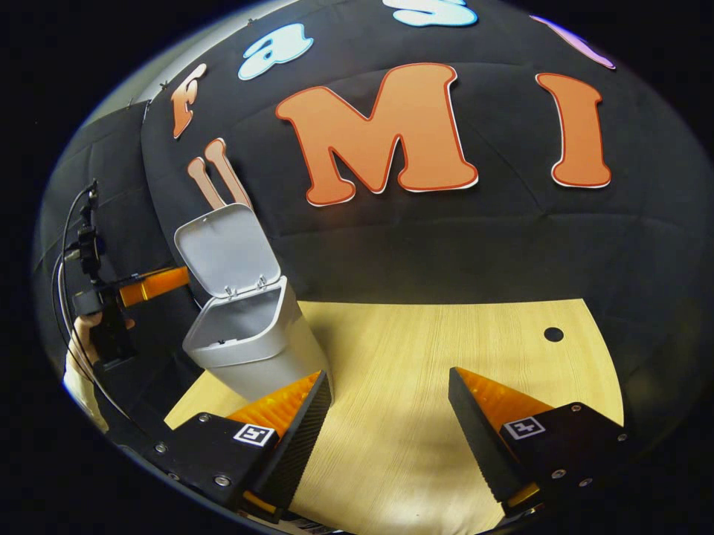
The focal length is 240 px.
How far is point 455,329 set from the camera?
55.0 cm

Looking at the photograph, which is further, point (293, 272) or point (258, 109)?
point (293, 272)

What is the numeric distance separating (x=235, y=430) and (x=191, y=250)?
1.745ft

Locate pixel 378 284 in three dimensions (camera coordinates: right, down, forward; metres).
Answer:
(0.060, 0.054, 0.677)

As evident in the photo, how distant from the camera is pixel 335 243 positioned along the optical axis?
2.073ft

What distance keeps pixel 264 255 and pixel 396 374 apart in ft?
1.355

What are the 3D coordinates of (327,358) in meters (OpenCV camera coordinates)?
(-0.079, 0.260, 0.568)

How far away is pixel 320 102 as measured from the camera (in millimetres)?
407

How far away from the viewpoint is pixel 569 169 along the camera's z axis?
30.9 cm

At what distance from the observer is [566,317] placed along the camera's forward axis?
44.3 cm

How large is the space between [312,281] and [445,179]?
19.84 inches

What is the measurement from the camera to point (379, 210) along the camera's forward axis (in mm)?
541

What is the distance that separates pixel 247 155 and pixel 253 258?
0.319m

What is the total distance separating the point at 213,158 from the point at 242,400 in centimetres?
78.0

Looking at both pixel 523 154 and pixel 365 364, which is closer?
pixel 523 154

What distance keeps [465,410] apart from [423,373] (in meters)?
0.416

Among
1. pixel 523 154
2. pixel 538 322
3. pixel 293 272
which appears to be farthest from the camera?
pixel 293 272

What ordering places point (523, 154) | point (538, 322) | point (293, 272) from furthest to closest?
point (293, 272)
point (538, 322)
point (523, 154)

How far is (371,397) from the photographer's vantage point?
438 millimetres

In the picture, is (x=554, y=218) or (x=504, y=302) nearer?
(x=554, y=218)

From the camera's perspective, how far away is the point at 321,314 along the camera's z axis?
0.735 m

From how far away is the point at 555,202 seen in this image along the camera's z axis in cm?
37.0

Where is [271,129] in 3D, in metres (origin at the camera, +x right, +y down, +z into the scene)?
(-0.214, -0.377, 0.466)
